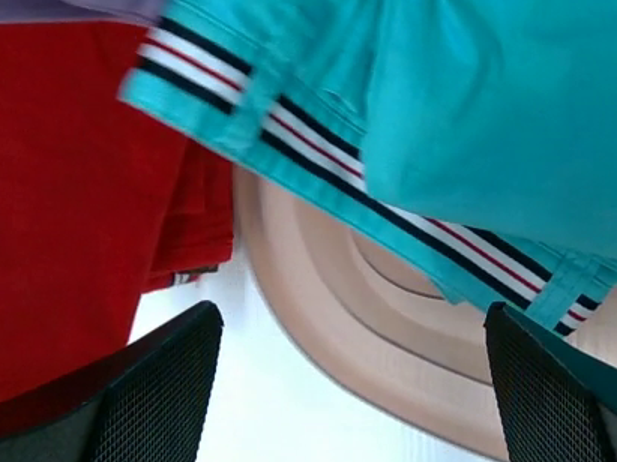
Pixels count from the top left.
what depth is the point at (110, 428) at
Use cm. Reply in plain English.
The point at (110, 428) is at a depth of 8.7 cm.

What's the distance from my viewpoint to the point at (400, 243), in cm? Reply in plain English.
The point at (400, 243) lies at roughly 24.5 cm from the camera.

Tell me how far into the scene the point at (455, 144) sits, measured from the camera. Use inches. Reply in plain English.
The distance between the lens and the point at (455, 144) is 8.4 in.

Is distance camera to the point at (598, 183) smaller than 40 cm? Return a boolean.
True

